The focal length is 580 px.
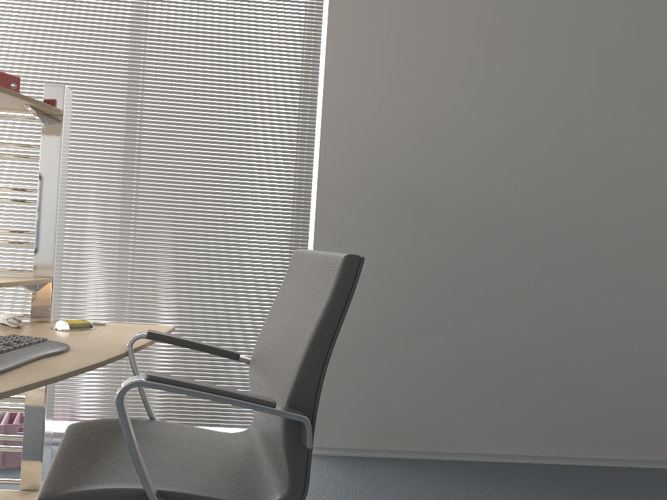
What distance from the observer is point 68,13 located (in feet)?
9.57

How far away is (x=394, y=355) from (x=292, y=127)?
1294 mm

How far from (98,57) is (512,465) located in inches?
117

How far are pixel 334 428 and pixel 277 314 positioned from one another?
5.07ft

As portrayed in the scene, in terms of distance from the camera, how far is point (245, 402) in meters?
1.18

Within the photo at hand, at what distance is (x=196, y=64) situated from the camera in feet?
9.72

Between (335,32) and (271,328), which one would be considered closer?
(271,328)

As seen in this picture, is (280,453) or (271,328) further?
(271,328)

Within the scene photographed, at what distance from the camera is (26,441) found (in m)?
2.03

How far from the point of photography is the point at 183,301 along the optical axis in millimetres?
2978

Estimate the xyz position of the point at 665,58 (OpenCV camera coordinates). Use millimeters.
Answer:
(1759, -1013, 3062)

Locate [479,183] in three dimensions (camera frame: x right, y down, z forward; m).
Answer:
(0.76, -0.34, 3.00)

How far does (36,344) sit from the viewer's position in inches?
60.5

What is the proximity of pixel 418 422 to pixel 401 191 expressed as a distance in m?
1.20

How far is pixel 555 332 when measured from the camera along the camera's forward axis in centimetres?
304

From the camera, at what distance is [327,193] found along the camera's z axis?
9.67 ft

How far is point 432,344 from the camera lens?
2993mm

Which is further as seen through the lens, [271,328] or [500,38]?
[500,38]

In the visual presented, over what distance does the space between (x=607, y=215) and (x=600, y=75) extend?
0.74 meters

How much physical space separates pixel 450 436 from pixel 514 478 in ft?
1.21

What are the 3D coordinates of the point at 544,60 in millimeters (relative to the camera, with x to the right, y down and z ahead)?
(1101, -992, 3017)

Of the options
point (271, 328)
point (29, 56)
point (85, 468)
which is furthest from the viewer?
point (29, 56)

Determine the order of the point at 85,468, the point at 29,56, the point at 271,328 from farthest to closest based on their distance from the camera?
the point at 29,56 > the point at 271,328 > the point at 85,468
